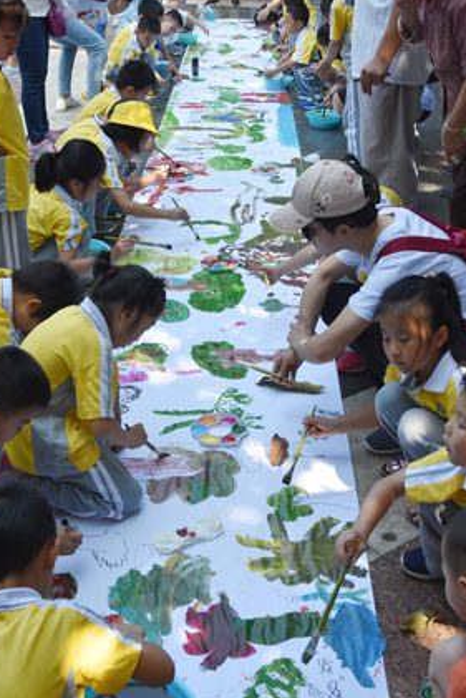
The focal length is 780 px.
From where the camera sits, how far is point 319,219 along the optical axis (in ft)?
7.13

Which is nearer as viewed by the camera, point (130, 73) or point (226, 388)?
point (226, 388)

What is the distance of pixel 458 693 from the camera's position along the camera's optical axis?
130 centimetres

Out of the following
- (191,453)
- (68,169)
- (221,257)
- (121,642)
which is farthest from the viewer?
(221,257)

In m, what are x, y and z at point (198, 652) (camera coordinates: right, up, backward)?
(-0.08, -0.68, -1.81)

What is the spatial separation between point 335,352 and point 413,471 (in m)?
0.55

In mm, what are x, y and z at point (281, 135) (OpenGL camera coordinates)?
(321, 1425, -5124)

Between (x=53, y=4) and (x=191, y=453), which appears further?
(x=53, y=4)

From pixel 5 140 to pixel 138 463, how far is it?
130 cm

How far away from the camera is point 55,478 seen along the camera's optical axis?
216 cm

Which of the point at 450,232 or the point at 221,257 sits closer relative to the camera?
the point at 450,232

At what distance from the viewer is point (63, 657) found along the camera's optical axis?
4.16 feet

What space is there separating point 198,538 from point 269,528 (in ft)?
0.64

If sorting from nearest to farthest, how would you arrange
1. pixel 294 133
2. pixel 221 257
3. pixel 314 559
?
1. pixel 314 559
2. pixel 221 257
3. pixel 294 133

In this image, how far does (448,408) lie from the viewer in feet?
6.31

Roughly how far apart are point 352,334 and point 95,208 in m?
2.11

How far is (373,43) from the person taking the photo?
11.3ft

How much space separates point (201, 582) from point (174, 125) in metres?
3.98

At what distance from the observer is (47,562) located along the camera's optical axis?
1416 mm

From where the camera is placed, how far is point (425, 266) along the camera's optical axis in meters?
2.05

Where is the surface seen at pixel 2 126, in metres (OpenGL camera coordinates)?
(-0.84, 0.81, -2.78)

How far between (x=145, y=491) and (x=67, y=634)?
39.4 inches

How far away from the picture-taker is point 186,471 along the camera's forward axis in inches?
92.7
